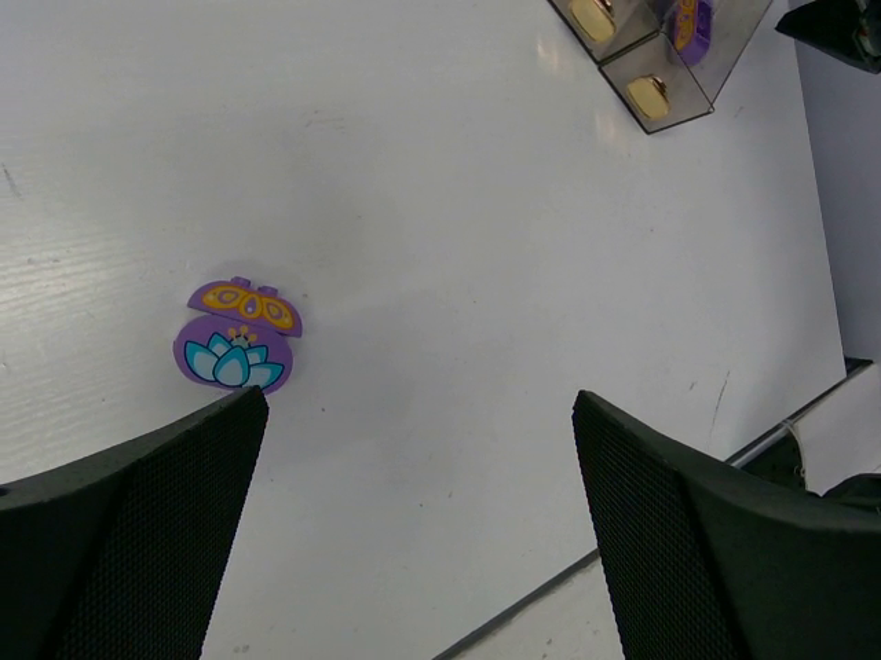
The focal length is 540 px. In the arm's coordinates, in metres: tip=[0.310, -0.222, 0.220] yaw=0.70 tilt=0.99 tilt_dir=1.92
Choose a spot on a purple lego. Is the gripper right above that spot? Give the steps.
Purple lego: pixel (227, 349)
Spot straight below the gripper: (285, 369)
Gap right in the image ~ -0.032 m
Gap up in the image ~ 0.011 m
Image right, in the arm's axes = (cos(yaw), sin(yaw)) = (cos(0.70), sin(0.70)) = (0.765, 0.644)
Image up, in the arm's axes = (-sin(yaw), cos(yaw)) = (-0.644, 0.765)
Move = gap right * image right + gap up * image up = -0.032 * (0.765, 0.644) + 0.011 * (-0.644, 0.765) = (-0.032, -0.012) m
New position = tip + move = (0.310, -0.222) + (-0.032, -0.012) = (0.278, -0.234) m
Distance to move = sqrt((-0.032)**2 + (-0.012)**2) = 0.034 m
Lined up (within 0.02 m)? 0.034 >= 0.02, so no
